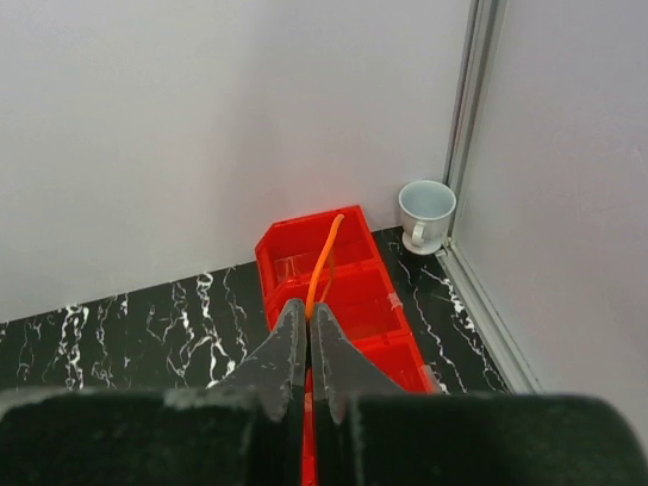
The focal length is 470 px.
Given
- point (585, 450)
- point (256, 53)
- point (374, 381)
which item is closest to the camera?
point (585, 450)

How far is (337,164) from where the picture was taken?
0.683m

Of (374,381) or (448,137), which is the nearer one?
(374,381)

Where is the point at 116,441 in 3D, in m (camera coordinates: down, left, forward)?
(0.014, 0.014, 0.032)

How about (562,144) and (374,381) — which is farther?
(562,144)

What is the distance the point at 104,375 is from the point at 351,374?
0.683m

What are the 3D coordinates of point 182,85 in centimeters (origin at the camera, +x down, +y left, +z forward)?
(-18.2, 16.3, 53.4)

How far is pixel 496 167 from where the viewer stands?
63.5 centimetres

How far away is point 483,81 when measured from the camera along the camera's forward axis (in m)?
0.610

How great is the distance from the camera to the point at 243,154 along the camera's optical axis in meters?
0.627

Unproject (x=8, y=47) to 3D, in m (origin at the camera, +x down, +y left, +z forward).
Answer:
(-0.196, 0.315, 0.457)

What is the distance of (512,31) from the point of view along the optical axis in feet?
1.760

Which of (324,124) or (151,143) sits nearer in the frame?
(151,143)

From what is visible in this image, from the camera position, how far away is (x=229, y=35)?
0.508m

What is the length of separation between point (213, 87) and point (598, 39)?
1.297ft

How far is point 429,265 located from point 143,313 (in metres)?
0.464

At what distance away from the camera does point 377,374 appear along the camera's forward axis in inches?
3.50

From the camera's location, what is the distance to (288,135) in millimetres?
623

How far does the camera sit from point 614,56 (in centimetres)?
41.0

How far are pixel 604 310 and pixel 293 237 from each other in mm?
434

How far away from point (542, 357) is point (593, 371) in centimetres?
9.6

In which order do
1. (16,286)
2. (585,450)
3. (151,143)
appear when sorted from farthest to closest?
(16,286), (151,143), (585,450)

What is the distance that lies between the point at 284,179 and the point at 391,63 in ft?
0.702
